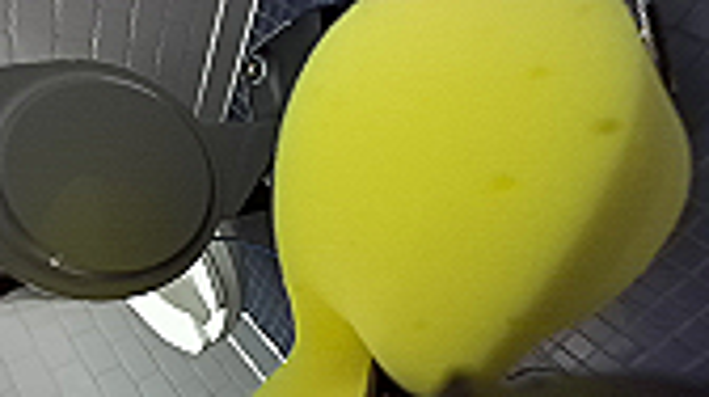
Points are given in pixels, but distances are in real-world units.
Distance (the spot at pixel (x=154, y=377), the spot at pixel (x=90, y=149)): 1.202 meters
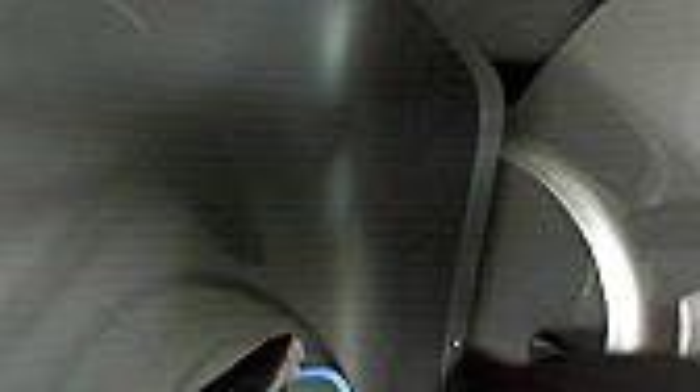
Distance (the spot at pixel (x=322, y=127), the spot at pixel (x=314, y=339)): 0.089 meters
